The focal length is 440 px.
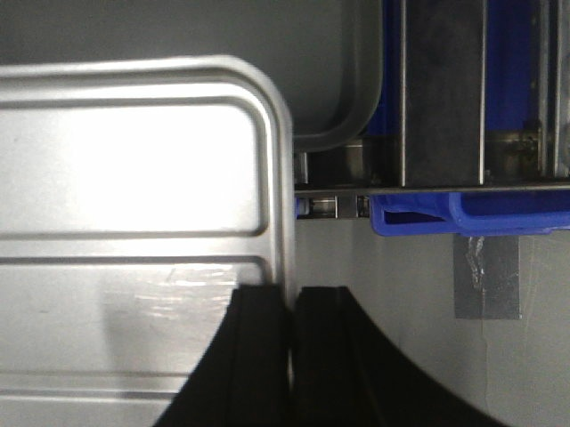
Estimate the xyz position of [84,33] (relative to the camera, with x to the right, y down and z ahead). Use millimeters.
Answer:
(-110, -91, 245)

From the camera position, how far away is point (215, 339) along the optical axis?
92 millimetres

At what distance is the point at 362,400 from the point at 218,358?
28 millimetres

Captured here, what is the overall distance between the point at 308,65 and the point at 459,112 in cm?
8.5

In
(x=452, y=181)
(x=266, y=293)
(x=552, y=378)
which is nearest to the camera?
(x=266, y=293)

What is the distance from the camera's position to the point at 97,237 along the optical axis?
12.9 cm

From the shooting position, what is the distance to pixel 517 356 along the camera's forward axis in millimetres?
941

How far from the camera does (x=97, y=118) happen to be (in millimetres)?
125

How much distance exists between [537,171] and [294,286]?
19.6 centimetres

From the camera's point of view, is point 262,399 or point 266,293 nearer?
point 262,399

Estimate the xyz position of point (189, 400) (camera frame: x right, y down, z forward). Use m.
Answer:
(-0.016, 0.033, 0.073)

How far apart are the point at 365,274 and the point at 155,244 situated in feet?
2.867

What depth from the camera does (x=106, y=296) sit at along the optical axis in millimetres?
133

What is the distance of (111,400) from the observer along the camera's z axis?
0.139 metres

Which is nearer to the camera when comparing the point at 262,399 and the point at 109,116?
the point at 262,399

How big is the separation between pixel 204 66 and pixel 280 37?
138 mm

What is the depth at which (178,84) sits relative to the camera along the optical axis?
12.3 cm

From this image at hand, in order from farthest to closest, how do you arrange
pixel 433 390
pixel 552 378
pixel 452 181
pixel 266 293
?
pixel 552 378, pixel 452 181, pixel 266 293, pixel 433 390

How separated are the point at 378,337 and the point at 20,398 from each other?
0.123 m

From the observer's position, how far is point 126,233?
128 millimetres

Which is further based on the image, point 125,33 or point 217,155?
point 125,33

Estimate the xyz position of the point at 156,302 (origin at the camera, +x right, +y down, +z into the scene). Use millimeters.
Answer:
(-38, 31, 132)

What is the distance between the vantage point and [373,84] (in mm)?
227
